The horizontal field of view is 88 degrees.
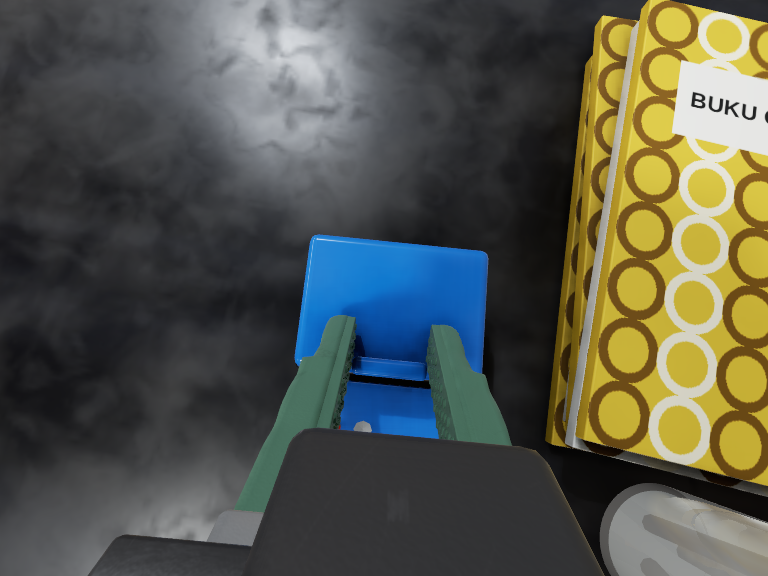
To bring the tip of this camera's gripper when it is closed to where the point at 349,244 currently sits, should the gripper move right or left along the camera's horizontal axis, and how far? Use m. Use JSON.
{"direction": "left", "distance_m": 0.019}

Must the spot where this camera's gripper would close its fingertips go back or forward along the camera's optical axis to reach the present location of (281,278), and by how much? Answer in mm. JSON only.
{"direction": "forward", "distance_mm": 66}

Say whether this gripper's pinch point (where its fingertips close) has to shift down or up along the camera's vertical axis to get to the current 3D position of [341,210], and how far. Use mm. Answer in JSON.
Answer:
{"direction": "up", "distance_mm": 68}

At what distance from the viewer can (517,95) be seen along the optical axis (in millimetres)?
257

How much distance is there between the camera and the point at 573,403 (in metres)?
0.196

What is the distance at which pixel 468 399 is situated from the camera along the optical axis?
113 mm

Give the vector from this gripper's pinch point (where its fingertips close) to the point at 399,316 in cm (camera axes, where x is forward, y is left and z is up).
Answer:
(0.6, -0.3, 0.9)

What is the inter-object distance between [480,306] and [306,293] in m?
0.077

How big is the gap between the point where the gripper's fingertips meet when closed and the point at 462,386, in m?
0.053

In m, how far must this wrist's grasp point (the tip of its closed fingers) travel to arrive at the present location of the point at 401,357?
0.010

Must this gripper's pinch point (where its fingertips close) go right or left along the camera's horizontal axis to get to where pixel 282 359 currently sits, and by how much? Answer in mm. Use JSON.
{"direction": "left", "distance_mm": 61}

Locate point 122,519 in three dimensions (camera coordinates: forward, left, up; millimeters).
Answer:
(210, 138, -122)

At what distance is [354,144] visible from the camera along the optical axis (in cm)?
24.8

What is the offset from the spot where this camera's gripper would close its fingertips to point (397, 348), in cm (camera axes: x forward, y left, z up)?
(0.3, -0.3, -0.5)

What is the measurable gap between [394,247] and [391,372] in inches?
2.19

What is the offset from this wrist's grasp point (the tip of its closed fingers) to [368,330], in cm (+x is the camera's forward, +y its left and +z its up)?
(0.4, 1.0, 0.3)

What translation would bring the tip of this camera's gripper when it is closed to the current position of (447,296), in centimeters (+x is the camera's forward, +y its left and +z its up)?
(0.7, -2.5, 1.7)

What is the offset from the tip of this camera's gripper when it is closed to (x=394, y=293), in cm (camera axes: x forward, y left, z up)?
(0.7, -0.1, 1.9)

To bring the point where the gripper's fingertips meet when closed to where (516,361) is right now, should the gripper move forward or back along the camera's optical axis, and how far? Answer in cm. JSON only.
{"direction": "forward", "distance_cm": 6.1}

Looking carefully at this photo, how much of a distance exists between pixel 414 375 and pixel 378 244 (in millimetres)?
60
